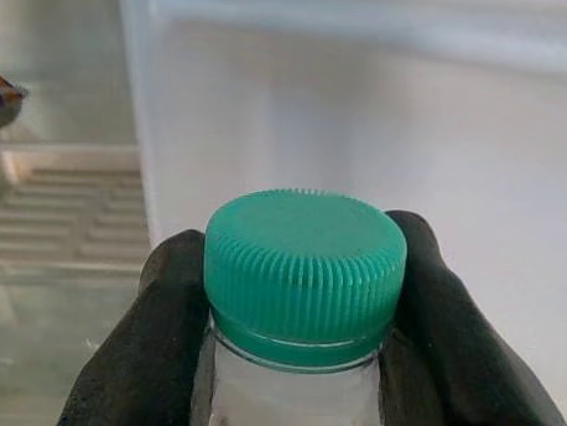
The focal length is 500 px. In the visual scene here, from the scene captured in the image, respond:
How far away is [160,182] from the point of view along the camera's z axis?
0.855 ft

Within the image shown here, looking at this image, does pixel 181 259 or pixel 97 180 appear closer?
pixel 181 259

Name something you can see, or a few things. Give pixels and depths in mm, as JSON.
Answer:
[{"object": "green cap", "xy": [303, 273], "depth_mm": 65}]

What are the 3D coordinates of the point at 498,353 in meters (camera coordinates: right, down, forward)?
(0.027, 0.018, 0.063)

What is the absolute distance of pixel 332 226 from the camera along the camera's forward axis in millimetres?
77

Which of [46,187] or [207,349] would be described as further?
[46,187]

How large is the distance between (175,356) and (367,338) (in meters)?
0.027

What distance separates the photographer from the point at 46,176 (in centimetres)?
74.2

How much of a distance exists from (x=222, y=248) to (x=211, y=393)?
0.068ft

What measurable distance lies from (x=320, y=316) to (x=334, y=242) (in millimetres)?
11

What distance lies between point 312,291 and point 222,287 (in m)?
0.014

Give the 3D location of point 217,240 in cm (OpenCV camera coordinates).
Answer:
(-1.0, 0.4, 7.3)

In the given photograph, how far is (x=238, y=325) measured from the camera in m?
0.069

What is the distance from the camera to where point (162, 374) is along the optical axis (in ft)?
0.191

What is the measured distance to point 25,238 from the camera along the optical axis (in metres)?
0.601

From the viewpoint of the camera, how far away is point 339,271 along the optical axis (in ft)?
0.214

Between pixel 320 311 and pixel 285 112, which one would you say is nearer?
pixel 320 311

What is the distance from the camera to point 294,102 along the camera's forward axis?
0.249 m
